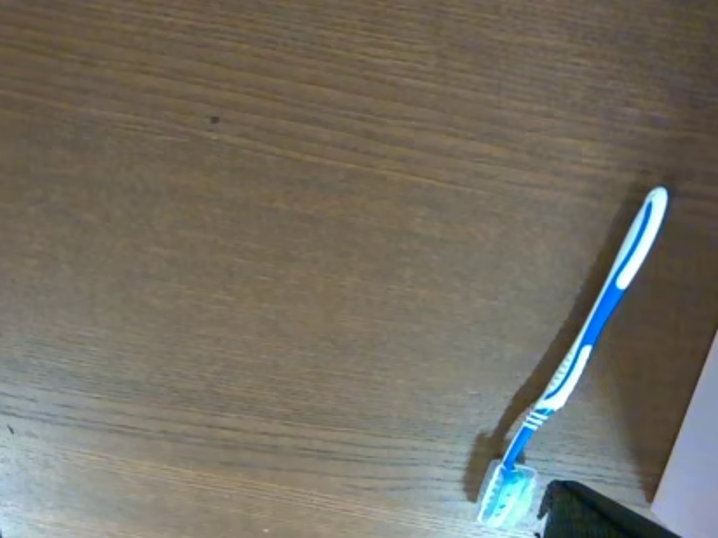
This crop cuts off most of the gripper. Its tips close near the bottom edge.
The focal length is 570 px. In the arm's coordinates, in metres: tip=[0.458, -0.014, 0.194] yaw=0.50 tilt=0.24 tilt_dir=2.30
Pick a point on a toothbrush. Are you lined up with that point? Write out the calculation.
Toothbrush: at (506, 497)
Spot straight below the gripper: (297, 294)
Offset right in the image ~ 0.114 m
Offset up in the image ~ -0.108 m
Image right, in the arm's axes = (cos(yaw), sin(yaw)) = (cos(0.50), sin(0.50)) = (0.878, 0.479)
Image up, in the arm's axes = (-sin(yaw), cos(yaw)) = (-0.479, 0.878)
Move = offset right * image right + offset up * image up = 0.114 * (0.878, 0.479) + (-0.108) * (-0.479, 0.878) = (0.152, -0.040) m
Goal = tip + move = (0.458, -0.014) + (0.152, -0.040) = (0.610, -0.054) m
Distance to move = sqrt(0.152**2 + (-0.040)**2) = 0.157 m
Lined up (within 0.02 m)? 0.157 >= 0.02, so no
